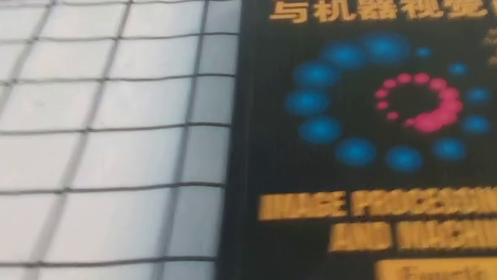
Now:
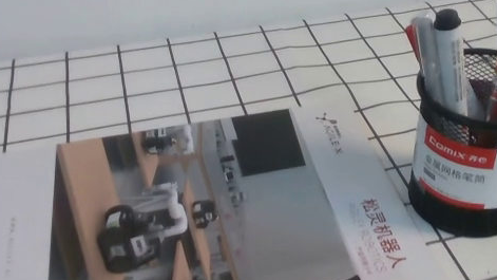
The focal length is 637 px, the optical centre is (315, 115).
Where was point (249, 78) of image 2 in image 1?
out of view
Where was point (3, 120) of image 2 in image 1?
out of view
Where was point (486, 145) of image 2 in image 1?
out of view
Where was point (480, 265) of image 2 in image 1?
out of view
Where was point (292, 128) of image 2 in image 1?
out of view
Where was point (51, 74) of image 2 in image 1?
out of view
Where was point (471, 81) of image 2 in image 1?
out of view
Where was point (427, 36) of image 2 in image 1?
out of view
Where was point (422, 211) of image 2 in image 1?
out of view
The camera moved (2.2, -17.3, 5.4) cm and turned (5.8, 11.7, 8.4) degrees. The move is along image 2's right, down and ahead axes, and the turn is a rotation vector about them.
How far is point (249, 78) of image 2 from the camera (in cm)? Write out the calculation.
Match in image 1: out of view, so can't triangulate
Depth ≈ 59.7 cm
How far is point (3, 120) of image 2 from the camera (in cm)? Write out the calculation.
Match in image 1: out of view, so can't triangulate
Depth ≈ 54.2 cm
